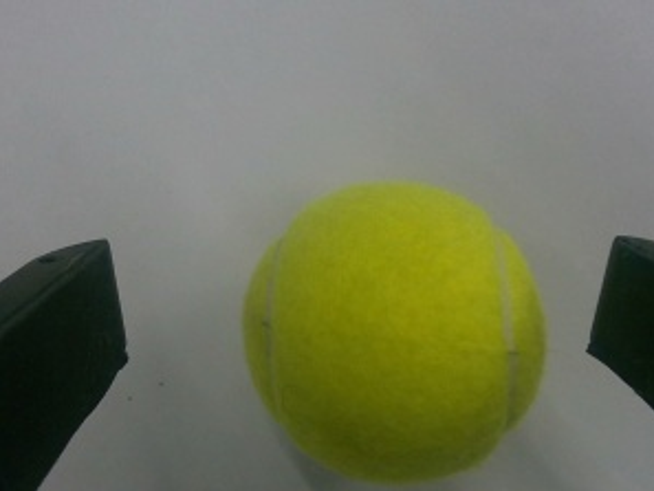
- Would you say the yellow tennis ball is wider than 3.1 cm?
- Yep.
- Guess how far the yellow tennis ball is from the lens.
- 8.0 cm.
